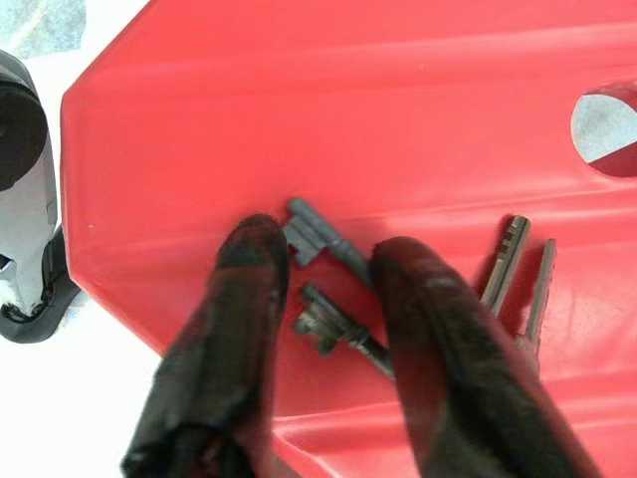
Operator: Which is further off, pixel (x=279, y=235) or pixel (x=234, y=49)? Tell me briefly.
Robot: Pixel (x=234, y=49) sits farther back.
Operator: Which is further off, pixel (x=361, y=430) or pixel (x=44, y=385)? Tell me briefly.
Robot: Pixel (x=44, y=385) sits farther back.
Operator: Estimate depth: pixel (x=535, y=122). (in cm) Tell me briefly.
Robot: I'd estimate 11.3 centimetres.
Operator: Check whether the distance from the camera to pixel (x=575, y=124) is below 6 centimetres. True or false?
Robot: false
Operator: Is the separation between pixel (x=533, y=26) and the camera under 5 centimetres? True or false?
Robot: false
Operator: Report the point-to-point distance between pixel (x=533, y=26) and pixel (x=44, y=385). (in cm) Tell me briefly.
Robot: It comes to 64.2 centimetres.
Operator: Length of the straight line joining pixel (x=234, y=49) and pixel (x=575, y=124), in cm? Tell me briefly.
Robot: ~10.4 centimetres
